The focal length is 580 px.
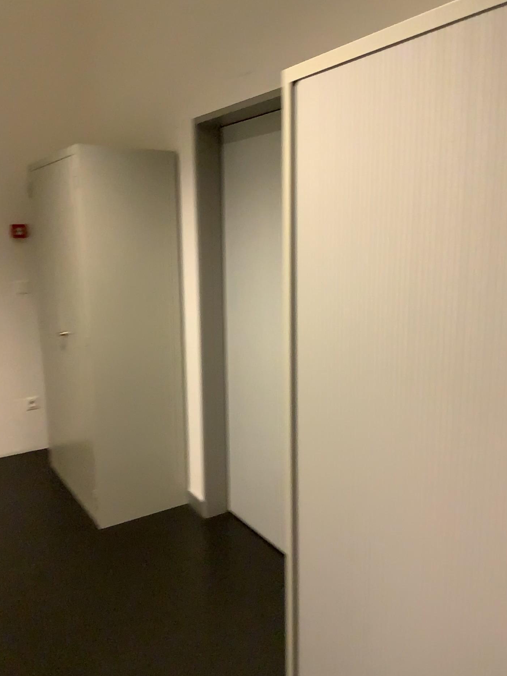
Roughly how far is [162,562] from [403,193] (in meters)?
2.10

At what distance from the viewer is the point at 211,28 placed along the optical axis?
8.30 ft

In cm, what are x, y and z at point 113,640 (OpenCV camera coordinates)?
(-52, 112, 214)

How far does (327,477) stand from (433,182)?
2.55ft

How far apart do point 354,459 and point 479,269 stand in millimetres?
571

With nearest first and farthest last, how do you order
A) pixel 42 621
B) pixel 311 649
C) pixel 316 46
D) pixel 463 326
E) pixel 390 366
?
pixel 463 326 → pixel 390 366 → pixel 311 649 → pixel 316 46 → pixel 42 621

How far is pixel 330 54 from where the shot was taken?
4.22ft

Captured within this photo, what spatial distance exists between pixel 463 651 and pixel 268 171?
6.28 ft

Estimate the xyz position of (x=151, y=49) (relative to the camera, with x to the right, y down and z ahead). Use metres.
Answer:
(-0.54, -1.54, 3.06)

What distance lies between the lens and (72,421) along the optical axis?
319cm

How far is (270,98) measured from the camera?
7.27ft

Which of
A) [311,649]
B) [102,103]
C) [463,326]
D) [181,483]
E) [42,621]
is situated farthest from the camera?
[102,103]

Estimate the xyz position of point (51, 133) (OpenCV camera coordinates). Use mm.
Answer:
(-1340, -1353, 3808)

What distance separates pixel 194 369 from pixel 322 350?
164 cm

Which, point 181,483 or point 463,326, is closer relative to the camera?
point 463,326

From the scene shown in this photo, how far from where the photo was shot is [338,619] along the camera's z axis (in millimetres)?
1521

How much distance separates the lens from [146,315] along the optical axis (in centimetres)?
295

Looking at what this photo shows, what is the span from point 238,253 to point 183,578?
58.7 inches

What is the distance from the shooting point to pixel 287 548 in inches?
67.5

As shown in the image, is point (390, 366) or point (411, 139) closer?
point (411, 139)

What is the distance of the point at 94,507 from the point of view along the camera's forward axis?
3005 millimetres

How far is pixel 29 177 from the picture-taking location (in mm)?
3620

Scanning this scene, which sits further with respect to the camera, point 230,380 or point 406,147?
point 230,380
